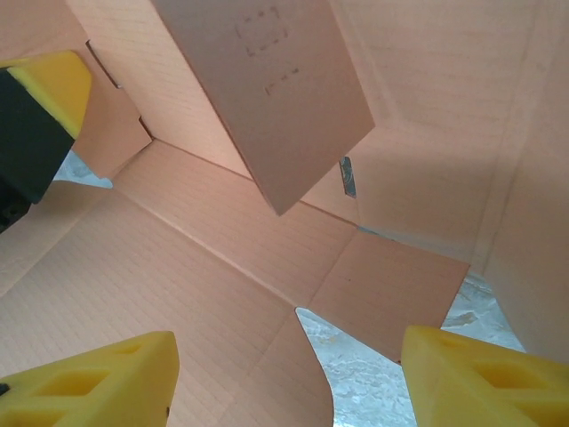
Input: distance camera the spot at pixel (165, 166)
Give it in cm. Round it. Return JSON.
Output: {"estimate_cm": 19}
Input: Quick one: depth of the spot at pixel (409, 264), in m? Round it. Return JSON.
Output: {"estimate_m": 0.12}
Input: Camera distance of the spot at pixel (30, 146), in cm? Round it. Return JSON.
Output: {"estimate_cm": 15}
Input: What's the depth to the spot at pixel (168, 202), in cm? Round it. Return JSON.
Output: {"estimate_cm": 18}
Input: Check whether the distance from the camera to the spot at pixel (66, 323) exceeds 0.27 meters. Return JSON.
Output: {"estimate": false}
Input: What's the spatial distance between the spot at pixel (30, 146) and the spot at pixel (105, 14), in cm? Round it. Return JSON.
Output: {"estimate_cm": 6}
